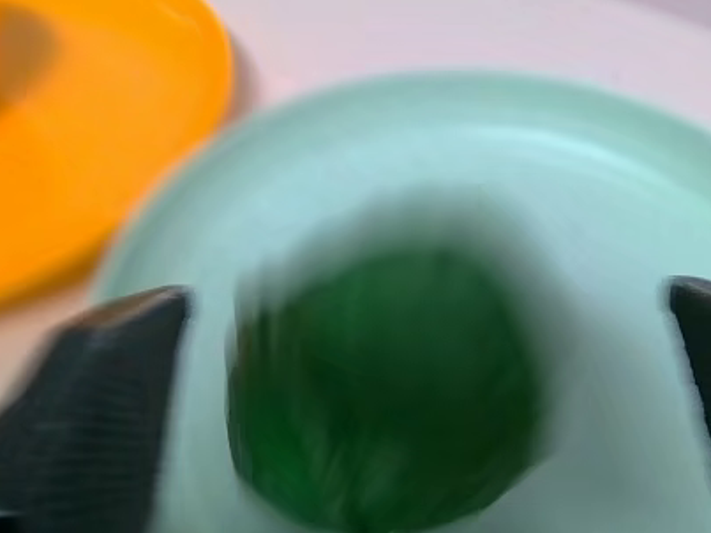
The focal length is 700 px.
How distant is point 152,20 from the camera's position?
0.854 feet

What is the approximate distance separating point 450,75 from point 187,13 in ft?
0.34

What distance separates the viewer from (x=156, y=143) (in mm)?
219

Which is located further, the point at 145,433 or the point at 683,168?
the point at 683,168

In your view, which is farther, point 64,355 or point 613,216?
point 613,216

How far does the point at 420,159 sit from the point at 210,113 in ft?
0.23

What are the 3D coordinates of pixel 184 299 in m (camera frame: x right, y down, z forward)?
(-0.025, 0.005, 0.101)

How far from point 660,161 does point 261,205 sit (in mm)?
120

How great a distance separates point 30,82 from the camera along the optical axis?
0.793 feet

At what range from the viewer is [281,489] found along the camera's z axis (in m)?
0.11

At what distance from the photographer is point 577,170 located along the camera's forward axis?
217 millimetres

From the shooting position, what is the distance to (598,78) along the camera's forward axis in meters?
0.27

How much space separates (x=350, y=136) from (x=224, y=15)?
0.347ft

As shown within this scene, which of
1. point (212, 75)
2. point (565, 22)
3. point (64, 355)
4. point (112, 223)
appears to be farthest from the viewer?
point (565, 22)

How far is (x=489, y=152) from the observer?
0.22 m

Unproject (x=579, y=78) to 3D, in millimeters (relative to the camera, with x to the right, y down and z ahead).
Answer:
(86, -72, 268)

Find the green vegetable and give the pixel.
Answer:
(383, 394)

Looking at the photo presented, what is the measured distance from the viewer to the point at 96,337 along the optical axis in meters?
0.07
